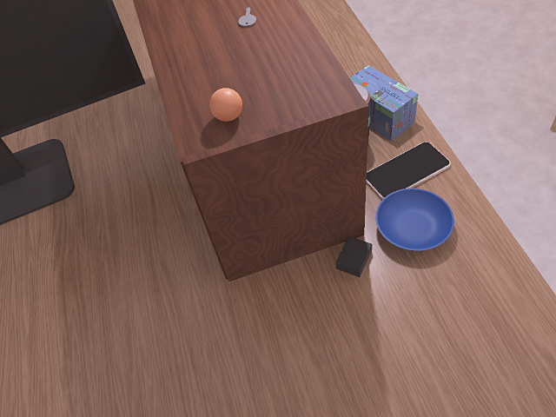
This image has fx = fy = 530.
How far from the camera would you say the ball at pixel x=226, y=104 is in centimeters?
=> About 62.4 centimeters
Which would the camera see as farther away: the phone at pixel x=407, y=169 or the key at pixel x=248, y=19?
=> The phone
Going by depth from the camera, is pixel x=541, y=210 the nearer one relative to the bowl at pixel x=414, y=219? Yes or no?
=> No
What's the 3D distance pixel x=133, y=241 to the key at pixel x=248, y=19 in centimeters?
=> About 41.6 centimeters
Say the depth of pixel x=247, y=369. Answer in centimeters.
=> About 75.6 centimeters
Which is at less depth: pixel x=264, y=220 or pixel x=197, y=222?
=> Pixel x=264, y=220
